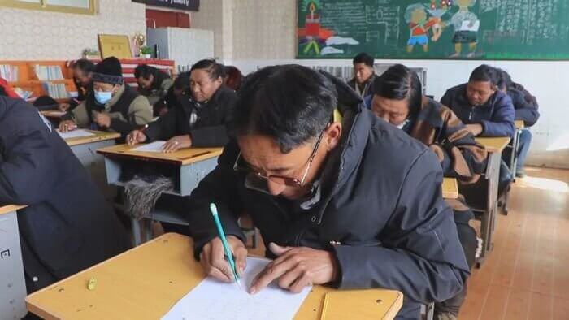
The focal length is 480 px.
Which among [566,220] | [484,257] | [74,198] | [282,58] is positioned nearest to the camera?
[74,198]

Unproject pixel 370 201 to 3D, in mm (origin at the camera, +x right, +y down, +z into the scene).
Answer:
(177, 86, 1001)

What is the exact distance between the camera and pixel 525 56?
5.63 meters

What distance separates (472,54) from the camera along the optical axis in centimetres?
583

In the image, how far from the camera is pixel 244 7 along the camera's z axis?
7312 millimetres

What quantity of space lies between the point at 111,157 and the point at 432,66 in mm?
4509

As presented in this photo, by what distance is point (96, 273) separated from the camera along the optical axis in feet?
3.59

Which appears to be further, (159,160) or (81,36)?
(81,36)

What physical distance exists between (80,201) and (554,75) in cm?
547

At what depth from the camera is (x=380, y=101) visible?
2.16 metres

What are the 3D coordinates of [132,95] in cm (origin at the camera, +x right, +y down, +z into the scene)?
(-110, -47, 352)

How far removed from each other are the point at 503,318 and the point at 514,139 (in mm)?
1907

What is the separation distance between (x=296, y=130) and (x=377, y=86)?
4.65 feet

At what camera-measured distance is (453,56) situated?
5930 mm

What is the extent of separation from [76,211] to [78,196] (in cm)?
5

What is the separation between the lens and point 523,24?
5531 millimetres

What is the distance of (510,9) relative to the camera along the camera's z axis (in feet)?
18.2

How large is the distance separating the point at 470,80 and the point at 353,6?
332cm

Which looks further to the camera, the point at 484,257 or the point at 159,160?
the point at 484,257

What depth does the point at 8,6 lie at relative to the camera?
515 cm

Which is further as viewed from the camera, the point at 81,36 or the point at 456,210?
the point at 81,36

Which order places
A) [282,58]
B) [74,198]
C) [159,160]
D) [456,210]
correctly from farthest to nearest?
[282,58] > [159,160] > [456,210] > [74,198]

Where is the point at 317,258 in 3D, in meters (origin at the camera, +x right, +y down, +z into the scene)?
(0.07, 0.20, 0.98)
